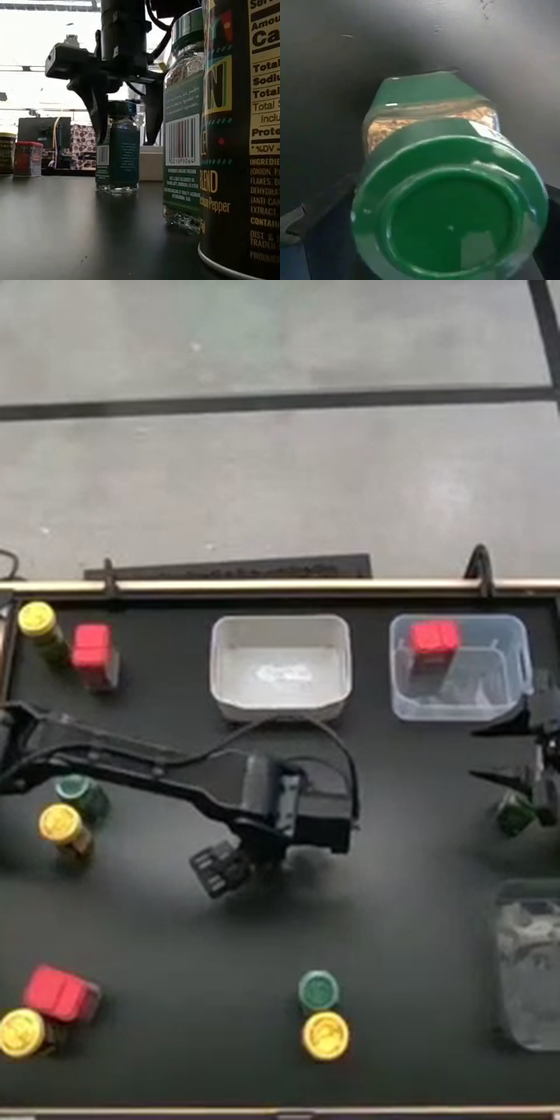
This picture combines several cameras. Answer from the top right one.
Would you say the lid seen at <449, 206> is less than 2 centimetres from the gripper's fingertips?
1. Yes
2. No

2. No

